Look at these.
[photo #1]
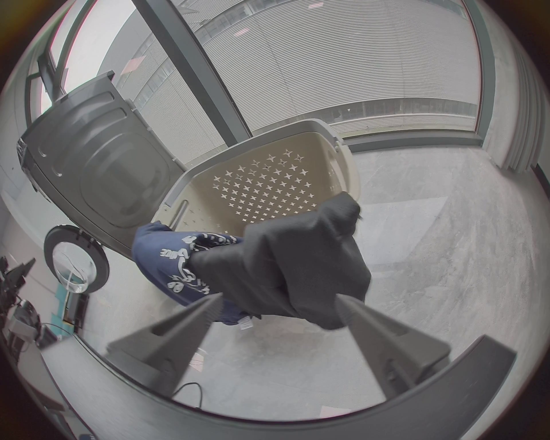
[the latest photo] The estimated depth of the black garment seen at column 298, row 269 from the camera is 13.4 centimetres.
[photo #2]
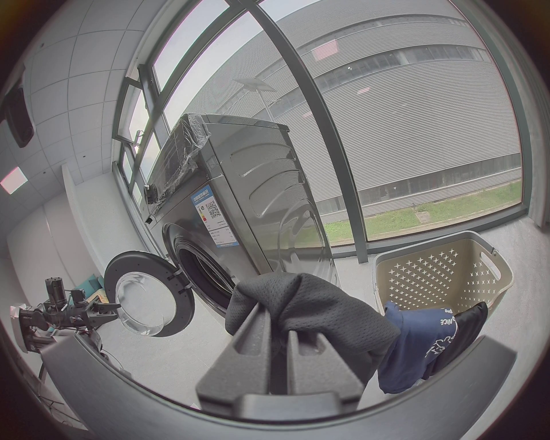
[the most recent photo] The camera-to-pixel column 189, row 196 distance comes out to 25.2 centimetres.
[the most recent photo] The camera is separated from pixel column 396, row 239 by 78.4 centimetres.
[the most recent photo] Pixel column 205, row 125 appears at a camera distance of 21.0 centimetres.
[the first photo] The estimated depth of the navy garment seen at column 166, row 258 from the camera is 17.9 centimetres.
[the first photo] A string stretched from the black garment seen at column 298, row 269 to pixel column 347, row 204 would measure 7.3 centimetres.
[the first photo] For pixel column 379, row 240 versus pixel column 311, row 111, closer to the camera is pixel column 379, row 240.
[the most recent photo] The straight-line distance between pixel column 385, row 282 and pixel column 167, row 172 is 66.7 centimetres.
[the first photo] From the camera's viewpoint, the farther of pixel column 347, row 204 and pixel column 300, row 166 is pixel column 300, row 166.
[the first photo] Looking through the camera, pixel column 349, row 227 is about 10.7 centimetres away.
